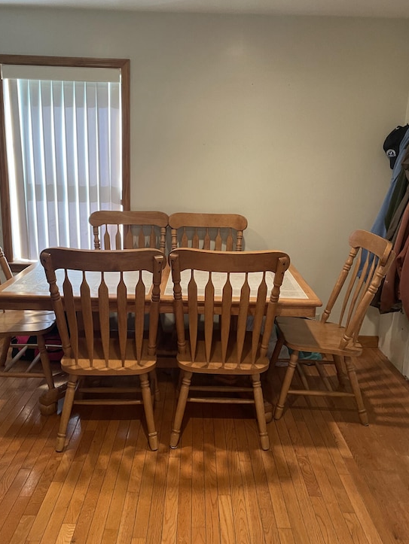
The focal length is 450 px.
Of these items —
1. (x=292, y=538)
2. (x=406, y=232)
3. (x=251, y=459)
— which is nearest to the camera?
(x=292, y=538)

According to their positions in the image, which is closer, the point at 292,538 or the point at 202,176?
the point at 292,538

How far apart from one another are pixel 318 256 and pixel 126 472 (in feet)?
6.47

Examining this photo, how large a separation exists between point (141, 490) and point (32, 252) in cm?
195

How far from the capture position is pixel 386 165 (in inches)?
121

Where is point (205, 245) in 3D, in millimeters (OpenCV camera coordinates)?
(5, -178, 3030)

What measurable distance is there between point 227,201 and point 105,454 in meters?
1.81

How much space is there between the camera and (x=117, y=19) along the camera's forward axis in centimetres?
284

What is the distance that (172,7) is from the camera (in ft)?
9.02

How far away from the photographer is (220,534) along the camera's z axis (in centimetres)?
170

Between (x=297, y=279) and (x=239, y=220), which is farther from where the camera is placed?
(x=239, y=220)

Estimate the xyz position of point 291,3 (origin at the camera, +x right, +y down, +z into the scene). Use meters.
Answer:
(0.51, -1.59, 2.66)

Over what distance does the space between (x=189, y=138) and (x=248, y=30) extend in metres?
0.77

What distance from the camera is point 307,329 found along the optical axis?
2533 millimetres

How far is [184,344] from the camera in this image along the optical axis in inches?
82.4

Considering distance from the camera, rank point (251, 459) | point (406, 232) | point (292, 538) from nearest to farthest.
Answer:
point (292, 538) → point (251, 459) → point (406, 232)

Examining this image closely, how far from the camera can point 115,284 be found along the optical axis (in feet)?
7.61

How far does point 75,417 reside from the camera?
239 centimetres

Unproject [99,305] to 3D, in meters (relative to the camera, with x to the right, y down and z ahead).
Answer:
(-0.45, 0.14, 1.91)

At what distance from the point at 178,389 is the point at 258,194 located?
1417mm

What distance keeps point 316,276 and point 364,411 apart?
1122 mm

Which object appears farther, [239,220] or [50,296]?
[239,220]

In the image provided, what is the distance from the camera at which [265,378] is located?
285 cm
